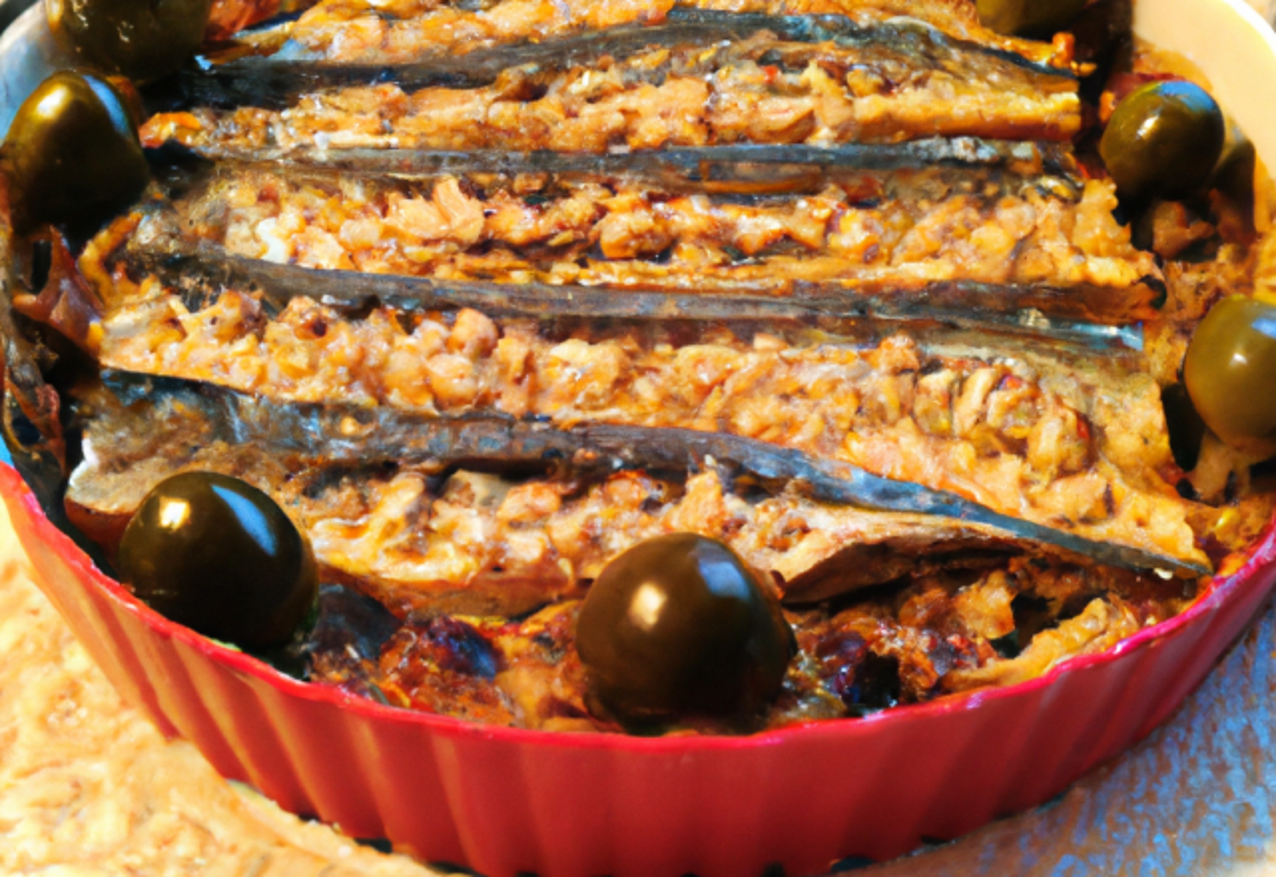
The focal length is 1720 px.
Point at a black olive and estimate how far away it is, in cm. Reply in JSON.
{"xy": [682, 632], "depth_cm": 18.1}
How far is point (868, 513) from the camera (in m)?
0.206
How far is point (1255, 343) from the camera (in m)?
0.205
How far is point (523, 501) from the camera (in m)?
0.212
